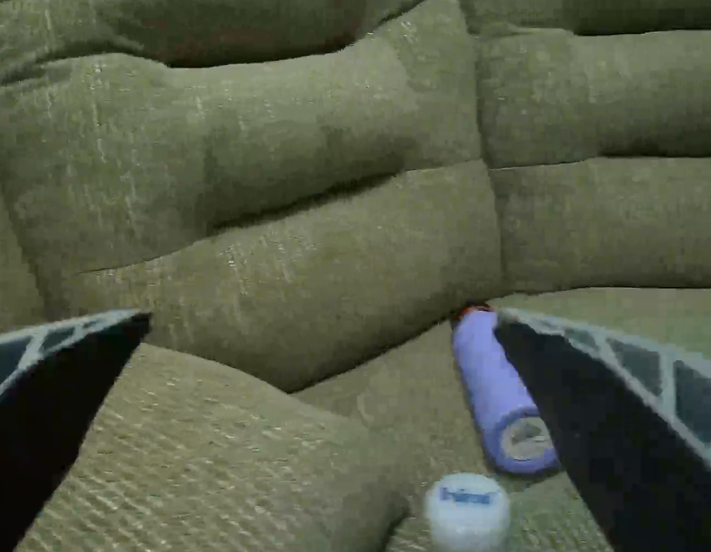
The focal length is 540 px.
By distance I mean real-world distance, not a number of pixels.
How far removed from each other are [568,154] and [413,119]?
26.7 centimetres

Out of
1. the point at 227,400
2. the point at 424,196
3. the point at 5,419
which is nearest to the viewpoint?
the point at 5,419

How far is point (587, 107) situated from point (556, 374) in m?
0.81

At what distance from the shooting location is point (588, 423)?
89 millimetres

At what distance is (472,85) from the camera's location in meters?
0.79

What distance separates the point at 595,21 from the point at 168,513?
2.945 feet

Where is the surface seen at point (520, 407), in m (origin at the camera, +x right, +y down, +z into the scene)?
(0.137, 0.110, 0.462)

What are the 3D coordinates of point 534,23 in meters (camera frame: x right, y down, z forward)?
(0.291, -0.390, 0.792)

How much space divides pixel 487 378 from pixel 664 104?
562 millimetres

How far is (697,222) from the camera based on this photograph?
77.7 centimetres

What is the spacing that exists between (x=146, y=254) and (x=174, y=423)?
0.834ft

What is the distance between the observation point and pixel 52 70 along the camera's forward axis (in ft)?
1.60

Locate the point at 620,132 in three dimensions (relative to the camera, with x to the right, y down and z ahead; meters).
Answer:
(0.415, -0.212, 0.801)

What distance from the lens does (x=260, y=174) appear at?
62.1 cm

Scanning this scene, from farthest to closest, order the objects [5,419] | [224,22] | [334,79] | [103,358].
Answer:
[334,79], [224,22], [103,358], [5,419]

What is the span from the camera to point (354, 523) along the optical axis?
1.058 feet

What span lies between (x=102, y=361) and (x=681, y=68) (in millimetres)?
926

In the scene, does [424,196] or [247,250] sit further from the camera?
[424,196]

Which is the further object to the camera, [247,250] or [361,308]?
[361,308]

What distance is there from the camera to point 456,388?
59.6 centimetres

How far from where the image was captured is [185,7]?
556 millimetres

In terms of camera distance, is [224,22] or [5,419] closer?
[5,419]

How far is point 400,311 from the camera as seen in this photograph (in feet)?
2.31
